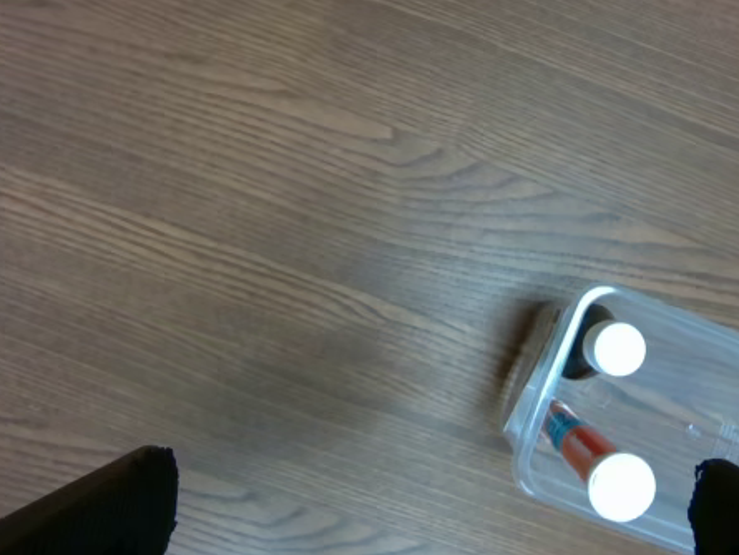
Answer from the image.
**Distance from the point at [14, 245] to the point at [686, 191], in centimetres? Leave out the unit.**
49.8

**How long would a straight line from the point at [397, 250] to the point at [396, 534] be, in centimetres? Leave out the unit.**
21.0

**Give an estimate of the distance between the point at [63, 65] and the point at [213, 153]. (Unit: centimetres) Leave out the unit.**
12.1

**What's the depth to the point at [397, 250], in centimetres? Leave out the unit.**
40.1

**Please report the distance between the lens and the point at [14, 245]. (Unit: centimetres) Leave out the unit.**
40.7

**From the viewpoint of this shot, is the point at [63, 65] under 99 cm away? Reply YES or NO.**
YES.

